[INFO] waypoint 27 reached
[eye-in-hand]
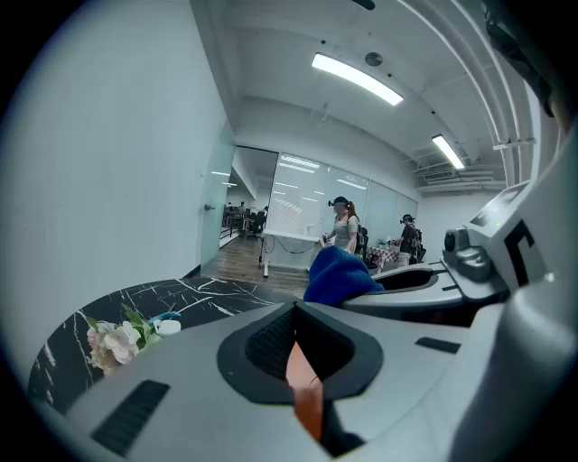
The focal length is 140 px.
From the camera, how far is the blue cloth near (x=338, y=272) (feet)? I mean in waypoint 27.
0.4 feet
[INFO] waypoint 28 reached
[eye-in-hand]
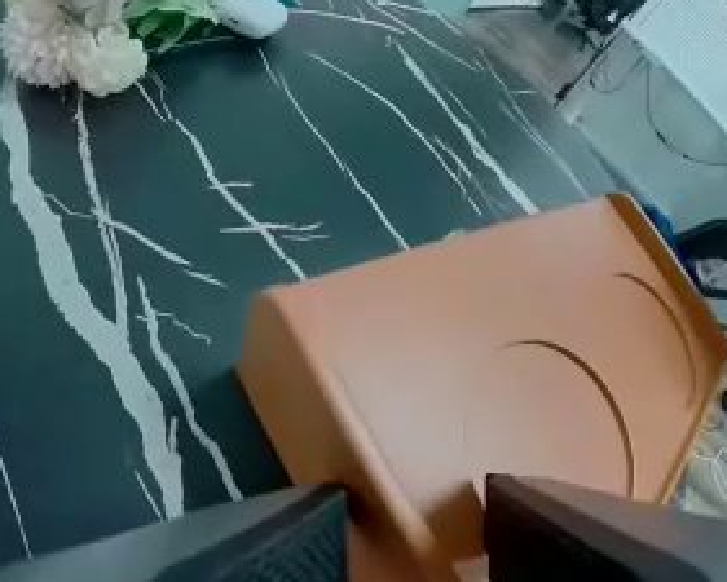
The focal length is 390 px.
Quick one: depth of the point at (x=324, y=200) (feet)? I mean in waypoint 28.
0.8 feet
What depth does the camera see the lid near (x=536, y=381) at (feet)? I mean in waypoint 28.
0.4 feet
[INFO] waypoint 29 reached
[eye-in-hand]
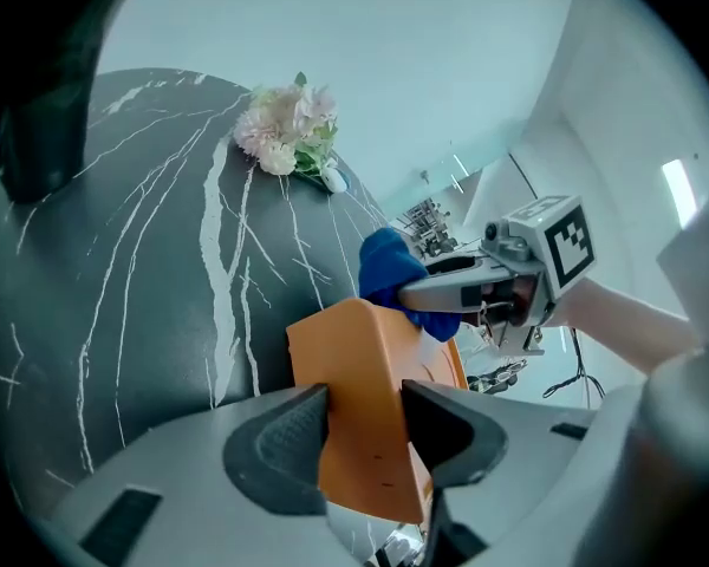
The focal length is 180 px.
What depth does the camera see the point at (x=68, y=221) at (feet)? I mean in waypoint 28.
0.6 feet
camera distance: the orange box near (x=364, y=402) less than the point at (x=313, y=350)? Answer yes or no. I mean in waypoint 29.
yes
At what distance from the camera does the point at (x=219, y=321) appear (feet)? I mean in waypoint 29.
0.3 feet
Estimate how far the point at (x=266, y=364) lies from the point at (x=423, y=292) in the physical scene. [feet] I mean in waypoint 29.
0.4 feet
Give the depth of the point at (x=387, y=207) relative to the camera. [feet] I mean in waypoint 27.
9.2 feet
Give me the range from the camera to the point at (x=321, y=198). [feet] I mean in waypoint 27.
8.6 feet
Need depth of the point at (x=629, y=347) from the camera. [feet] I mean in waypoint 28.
0.5 feet
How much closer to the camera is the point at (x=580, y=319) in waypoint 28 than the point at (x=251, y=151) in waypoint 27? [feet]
7.4 feet
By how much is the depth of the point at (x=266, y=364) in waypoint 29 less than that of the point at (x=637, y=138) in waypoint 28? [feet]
5.4 feet
